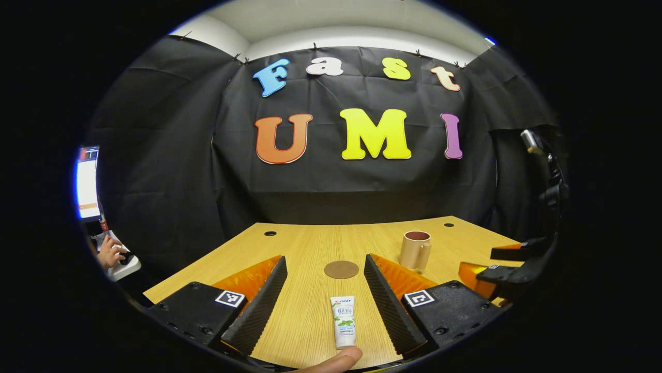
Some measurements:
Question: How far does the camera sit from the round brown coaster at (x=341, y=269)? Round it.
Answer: That's 38 cm.

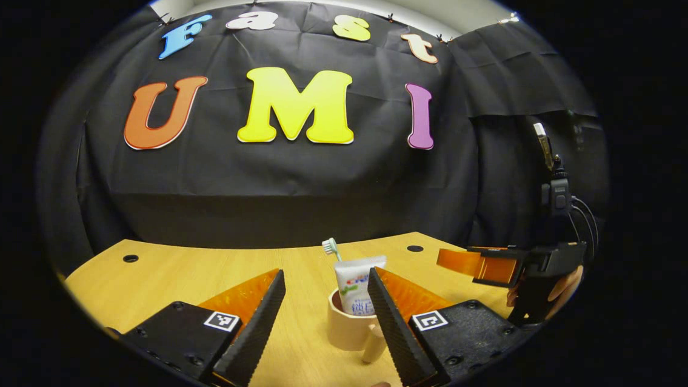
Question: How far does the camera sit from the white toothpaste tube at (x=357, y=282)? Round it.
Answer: That's 16 cm.

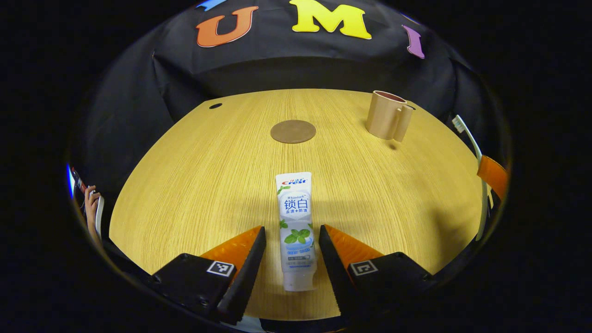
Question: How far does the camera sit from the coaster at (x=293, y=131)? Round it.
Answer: That's 29 cm.

